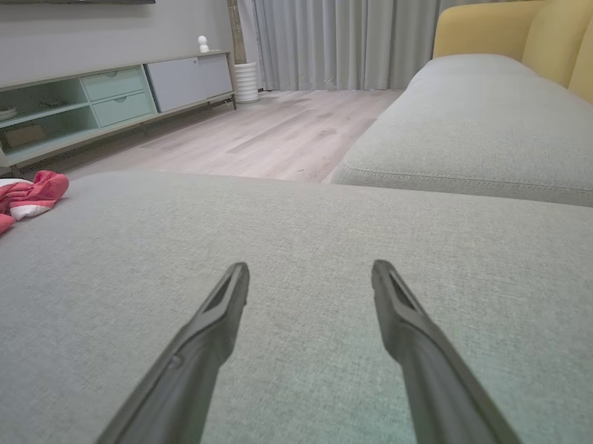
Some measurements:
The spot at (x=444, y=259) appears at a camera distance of 21.6 centimeters.
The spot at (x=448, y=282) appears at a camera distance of 19.4 centimeters.
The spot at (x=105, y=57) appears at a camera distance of 222.7 centimeters.
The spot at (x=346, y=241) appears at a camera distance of 24.9 centimeters.
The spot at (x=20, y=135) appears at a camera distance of 167.0 centimeters.
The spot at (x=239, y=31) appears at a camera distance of 312.5 centimeters.
